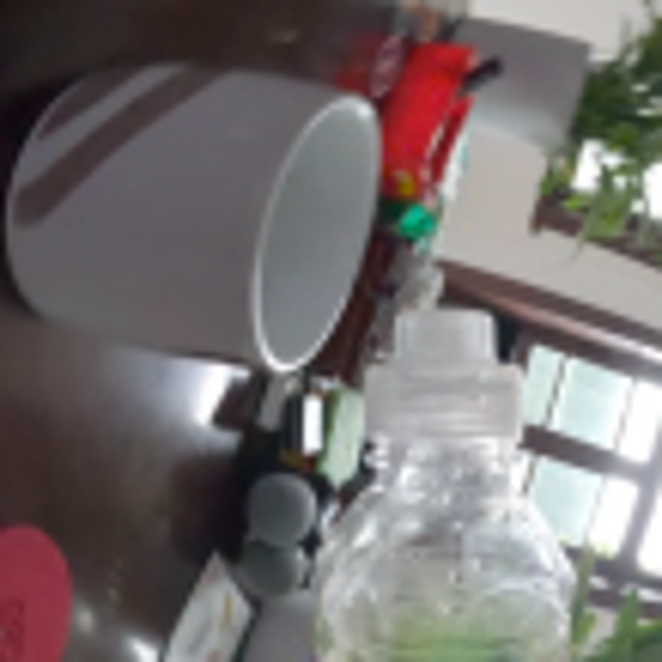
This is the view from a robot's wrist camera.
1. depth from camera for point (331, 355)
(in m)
0.429 meters
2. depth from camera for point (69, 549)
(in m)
0.195 meters
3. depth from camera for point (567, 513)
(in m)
3.185 meters
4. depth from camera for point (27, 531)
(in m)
0.166 meters
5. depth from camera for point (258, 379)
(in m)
0.358 meters
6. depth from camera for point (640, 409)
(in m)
3.158 meters
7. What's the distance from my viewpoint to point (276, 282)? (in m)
0.179 meters
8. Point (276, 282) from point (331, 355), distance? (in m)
0.253 meters
